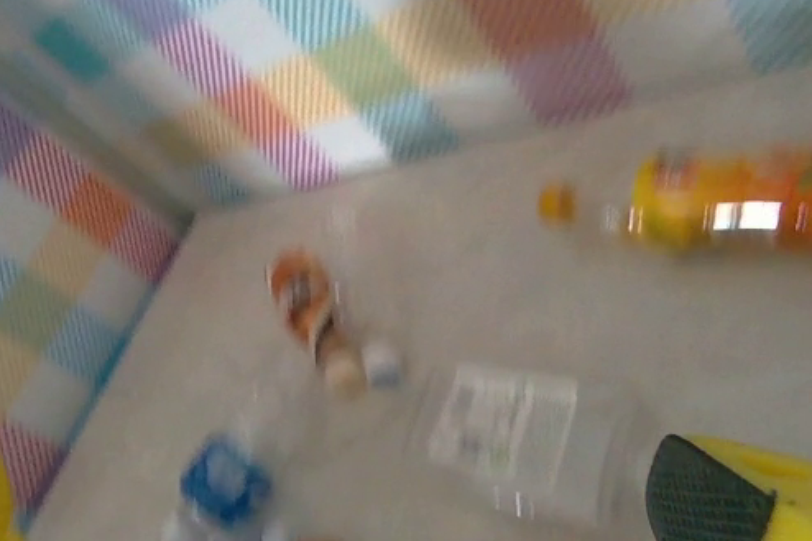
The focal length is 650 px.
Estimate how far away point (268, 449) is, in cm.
58.0
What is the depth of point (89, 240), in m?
0.933
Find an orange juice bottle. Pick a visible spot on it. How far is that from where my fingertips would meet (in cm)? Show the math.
Where the fingertips would meet: pixel (328, 474), depth ~ 9.3 cm
Orange juice bottle: pixel (779, 196), depth ~ 35.5 cm
Forward = object depth - fingertip depth = 35.5 - 9.3 = 26.2 cm
Right of the fingertips ~ 25.5 cm
Down from the fingertips ~ -5.4 cm
Distance = sqrt(forward**2 + right**2 + down**2) = sqrt(26.2**2 + 25.5**2 + (-5.4)**2) = 37.0 cm
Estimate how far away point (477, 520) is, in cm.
41.5
